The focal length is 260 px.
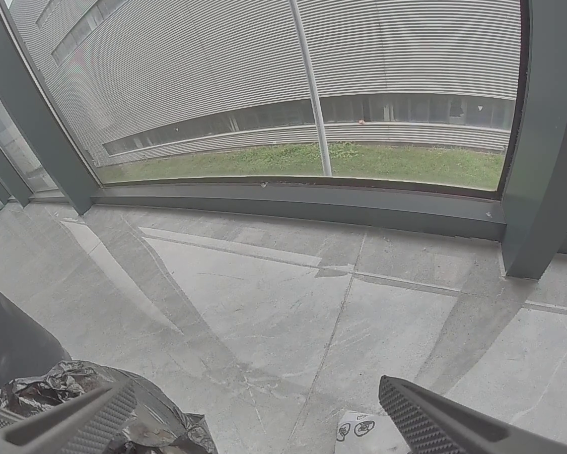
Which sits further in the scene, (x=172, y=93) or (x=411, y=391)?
(x=172, y=93)

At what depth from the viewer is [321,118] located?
18.87 inches

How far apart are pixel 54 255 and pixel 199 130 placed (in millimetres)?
712

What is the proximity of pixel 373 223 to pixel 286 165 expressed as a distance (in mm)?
228

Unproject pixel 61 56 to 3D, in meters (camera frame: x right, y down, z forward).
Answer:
(-0.657, -0.550, 0.551)

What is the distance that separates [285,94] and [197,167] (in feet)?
1.074

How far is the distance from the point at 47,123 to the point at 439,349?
4.197ft

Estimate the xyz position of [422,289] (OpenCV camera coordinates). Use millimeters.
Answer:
(207, 89, 358)

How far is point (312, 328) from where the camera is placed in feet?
1.174

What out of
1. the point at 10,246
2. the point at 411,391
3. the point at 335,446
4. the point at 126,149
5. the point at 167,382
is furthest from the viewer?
the point at 10,246

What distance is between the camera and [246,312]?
0.404 m

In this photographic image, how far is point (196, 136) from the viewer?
2.010 feet

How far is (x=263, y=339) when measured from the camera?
1.187 feet

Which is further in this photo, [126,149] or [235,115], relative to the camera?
[126,149]

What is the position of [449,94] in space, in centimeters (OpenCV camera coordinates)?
(26.7, -21.1, 36.1)

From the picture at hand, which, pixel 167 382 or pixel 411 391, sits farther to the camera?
pixel 167 382

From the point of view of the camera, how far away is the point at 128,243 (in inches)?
25.44

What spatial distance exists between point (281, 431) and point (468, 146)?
0.514 metres

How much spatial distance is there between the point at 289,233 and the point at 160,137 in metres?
0.453

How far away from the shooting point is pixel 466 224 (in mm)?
389

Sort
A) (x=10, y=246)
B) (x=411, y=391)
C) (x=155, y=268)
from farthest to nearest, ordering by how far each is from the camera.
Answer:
(x=10, y=246) > (x=155, y=268) > (x=411, y=391)

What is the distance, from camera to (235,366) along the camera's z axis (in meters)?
0.337

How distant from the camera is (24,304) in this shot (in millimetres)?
554
